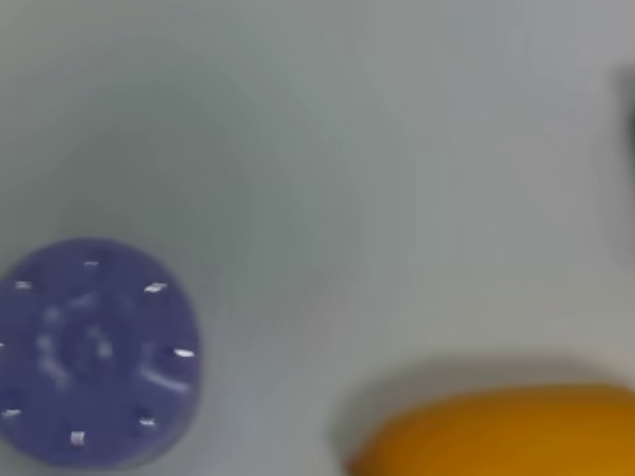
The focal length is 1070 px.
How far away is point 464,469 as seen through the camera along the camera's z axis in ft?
1.065

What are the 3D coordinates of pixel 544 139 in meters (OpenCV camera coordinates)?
(0.086, -0.037, 0.421)

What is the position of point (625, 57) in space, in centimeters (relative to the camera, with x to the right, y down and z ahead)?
(11.9, -7.0, 43.3)

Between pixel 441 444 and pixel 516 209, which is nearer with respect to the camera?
pixel 441 444

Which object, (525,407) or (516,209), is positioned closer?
(525,407)

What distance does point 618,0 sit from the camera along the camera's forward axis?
44.2cm

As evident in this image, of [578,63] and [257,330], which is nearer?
[257,330]

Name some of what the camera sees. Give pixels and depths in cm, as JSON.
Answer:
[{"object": "container", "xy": [88, 350], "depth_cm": 33.7}]

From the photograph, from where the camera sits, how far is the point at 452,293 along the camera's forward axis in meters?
0.400

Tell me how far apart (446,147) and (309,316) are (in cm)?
8.6

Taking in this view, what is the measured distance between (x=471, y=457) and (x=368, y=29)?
0.188m

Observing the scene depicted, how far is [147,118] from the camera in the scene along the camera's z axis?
42.2cm

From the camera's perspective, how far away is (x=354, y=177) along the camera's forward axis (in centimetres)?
41.5

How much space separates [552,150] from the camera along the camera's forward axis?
420 mm

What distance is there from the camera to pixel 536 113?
425 millimetres

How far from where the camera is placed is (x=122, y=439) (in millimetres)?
330

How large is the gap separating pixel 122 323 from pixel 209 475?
0.231ft

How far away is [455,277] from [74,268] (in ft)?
0.466
